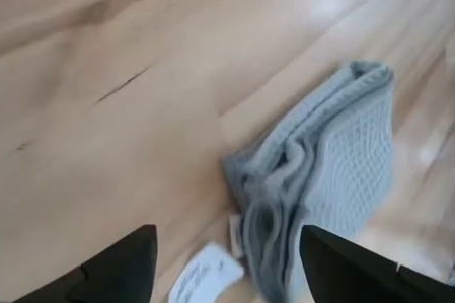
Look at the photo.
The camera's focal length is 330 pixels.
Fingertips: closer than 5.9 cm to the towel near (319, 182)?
no
